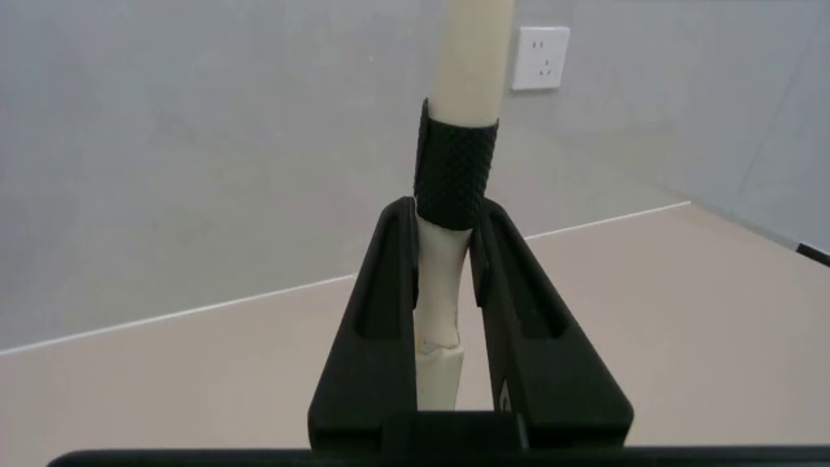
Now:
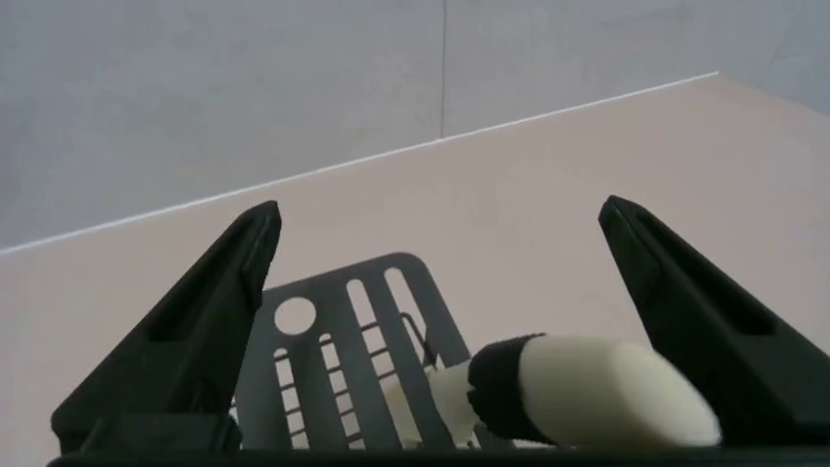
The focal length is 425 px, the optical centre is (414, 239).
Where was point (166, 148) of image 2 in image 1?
[183, 260]
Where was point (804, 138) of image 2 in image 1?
[769, 271]
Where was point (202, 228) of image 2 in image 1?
[206, 336]
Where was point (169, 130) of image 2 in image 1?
[188, 244]
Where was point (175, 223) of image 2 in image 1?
[181, 329]
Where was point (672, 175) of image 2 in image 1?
[650, 304]
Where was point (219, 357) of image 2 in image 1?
on the gripper
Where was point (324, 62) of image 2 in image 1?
[335, 191]
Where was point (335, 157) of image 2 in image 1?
[337, 270]
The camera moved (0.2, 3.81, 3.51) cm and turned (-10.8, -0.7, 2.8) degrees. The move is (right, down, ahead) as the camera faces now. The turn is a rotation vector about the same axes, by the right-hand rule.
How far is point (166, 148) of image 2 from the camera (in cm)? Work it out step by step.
Same point in image 1: (183, 260)
Lens distortion: small
Without the rotation = (183, 260) rotated by (10.8, 0.7, -2.8) degrees = (188, 191)
Shift in y = 191 - 148 = 43 px
Pixels from centre = 191 - 239 = -48 px
Depth = (focal length · move down - pixels from centre · move ahead) / shift = (425 · 3.81 - (-48) · 3.51) / 43 = (1619.25 - (-168.48)) / 43 = 1787.73 / 43 = 41.6 cm
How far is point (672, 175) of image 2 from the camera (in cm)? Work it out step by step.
Same point in image 1: (650, 304)
Lens distortion: small
Without the rotation = (650, 304) rotated by (10.8, 0.7, -2.8) degrees = (656, 212)
Shift in y = 212 - 175 = 37 px
Pixels from centre = 212 - 239 = -27 px
Depth = (focal length · move down - pixels from centre · move ahead) / shift = (425 · 3.81 - (-27) · 3.51) / 37 = (1619.25 - (-94.77)) / 37 = 1714.02 / 37 = 46.3 cm
